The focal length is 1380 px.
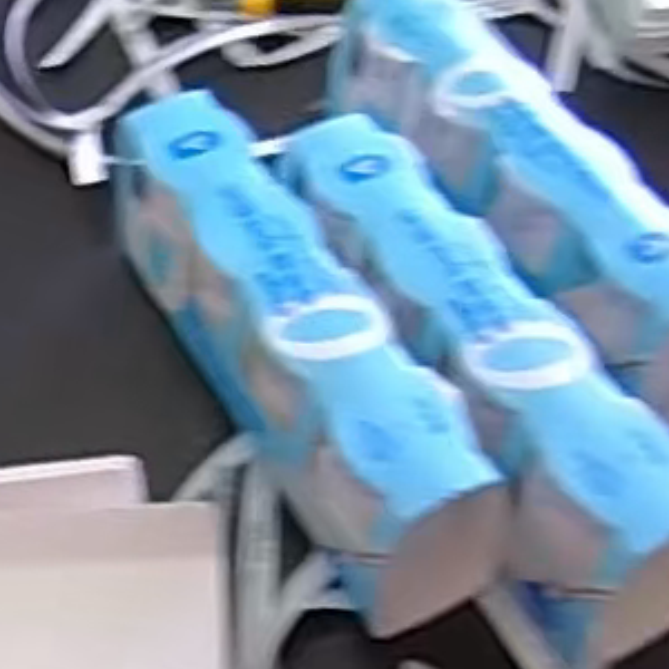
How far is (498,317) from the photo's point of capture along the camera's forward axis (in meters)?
0.611

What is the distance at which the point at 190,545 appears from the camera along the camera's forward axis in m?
0.564

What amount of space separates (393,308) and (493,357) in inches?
2.08

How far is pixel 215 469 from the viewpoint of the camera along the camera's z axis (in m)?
0.654

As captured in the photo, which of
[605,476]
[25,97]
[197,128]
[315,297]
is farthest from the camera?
[25,97]

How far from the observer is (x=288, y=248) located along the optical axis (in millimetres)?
636

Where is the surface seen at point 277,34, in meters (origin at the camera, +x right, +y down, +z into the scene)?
(-0.036, -0.189, 0.861)

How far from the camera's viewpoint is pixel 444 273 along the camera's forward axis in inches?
24.72

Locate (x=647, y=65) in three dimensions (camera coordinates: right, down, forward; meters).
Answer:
(0.189, -0.163, 0.846)

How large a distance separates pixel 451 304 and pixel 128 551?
17.8cm

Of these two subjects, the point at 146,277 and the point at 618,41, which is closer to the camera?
the point at 146,277

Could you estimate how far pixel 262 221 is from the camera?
64.5 centimetres

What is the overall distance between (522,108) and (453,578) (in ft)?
0.761

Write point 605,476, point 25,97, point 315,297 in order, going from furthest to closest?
point 25,97 > point 315,297 > point 605,476

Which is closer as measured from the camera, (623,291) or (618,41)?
(623,291)

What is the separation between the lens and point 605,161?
666 millimetres

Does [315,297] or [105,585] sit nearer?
[105,585]

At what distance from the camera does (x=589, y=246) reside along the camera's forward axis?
2.115 feet

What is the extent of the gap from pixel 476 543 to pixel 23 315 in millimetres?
272

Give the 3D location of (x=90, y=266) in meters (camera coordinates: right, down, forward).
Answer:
(-0.134, -0.037, 0.752)

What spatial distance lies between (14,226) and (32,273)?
3.1cm

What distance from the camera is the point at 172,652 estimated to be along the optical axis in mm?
550

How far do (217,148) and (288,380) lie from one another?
142 mm
